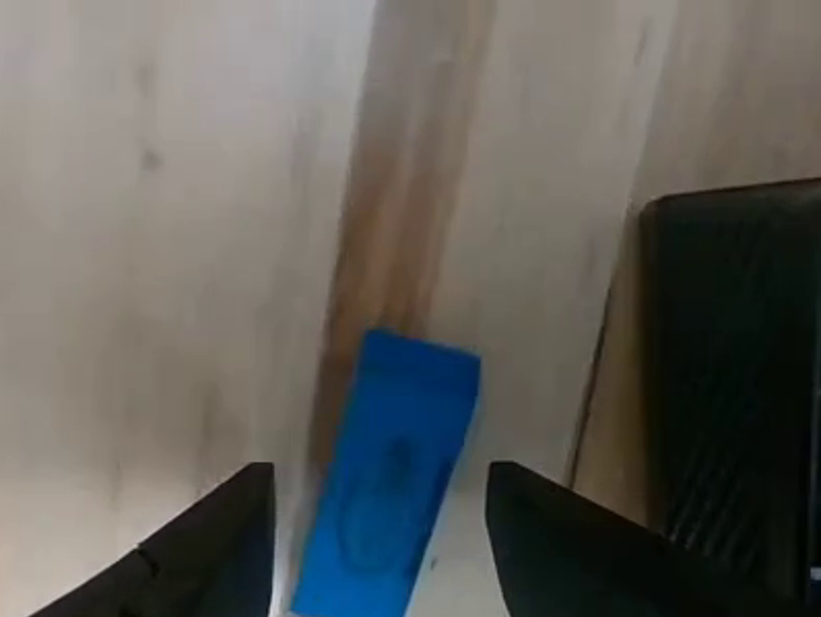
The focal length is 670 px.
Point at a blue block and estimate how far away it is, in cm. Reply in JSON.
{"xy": [382, 481], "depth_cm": 10.5}
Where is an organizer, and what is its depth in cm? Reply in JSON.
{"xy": [811, 393], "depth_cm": 7.2}
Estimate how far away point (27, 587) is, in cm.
11.6
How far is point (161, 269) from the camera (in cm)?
10.4
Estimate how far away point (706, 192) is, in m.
0.095
